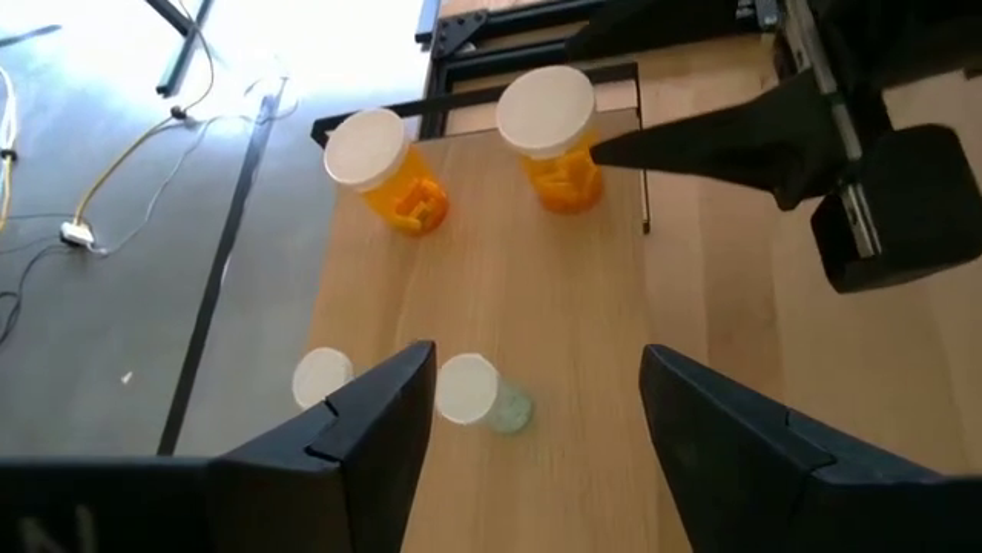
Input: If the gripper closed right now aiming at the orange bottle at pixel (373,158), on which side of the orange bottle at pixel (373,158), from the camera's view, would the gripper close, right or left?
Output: right
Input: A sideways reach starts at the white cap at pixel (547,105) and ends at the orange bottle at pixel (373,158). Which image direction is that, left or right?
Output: left
